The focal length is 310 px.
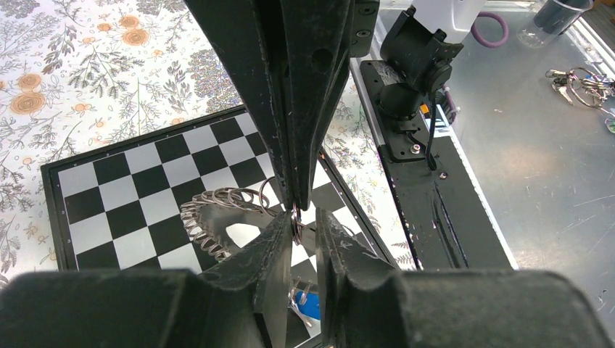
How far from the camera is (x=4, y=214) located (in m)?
0.343

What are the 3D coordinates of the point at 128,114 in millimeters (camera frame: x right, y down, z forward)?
(-251, -88, 429)

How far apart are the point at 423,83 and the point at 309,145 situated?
0.316 metres

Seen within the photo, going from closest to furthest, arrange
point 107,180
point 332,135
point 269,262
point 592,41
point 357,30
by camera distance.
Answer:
point 269,262 < point 357,30 < point 107,180 < point 332,135 < point 592,41

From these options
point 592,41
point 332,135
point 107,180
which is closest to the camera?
point 107,180

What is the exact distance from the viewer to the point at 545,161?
0.480m

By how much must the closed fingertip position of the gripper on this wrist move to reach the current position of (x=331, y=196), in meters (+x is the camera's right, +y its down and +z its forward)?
(0.030, 0.005, 0.234)

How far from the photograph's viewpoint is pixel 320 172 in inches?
15.68

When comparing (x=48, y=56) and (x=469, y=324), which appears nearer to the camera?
(x=469, y=324)

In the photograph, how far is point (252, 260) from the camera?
8.3 centimetres

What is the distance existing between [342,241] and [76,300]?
0.077 meters

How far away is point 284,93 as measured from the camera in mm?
113

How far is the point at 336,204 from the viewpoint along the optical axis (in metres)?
0.379

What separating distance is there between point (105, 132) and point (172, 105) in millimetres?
93

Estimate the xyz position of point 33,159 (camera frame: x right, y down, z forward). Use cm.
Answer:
(-33.9, -2.2, 37.9)

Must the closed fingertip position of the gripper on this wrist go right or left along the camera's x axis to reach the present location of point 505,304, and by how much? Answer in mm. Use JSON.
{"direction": "right", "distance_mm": 22}

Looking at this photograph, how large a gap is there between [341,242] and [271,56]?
6.5cm

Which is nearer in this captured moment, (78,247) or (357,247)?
(357,247)

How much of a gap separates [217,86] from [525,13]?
679 mm

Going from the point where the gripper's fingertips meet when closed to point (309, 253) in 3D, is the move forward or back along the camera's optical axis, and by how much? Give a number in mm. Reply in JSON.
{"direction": "forward", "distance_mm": 195}

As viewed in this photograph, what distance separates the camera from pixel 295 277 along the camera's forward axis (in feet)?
1.086

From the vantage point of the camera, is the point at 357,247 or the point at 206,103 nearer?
the point at 357,247

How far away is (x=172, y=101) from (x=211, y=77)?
0.239ft

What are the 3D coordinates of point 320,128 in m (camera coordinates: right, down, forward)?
(0.005, -0.021, 0.134)

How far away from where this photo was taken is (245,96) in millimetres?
113

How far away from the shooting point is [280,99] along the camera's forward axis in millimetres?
115

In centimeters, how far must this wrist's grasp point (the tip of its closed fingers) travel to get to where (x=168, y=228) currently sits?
24.5
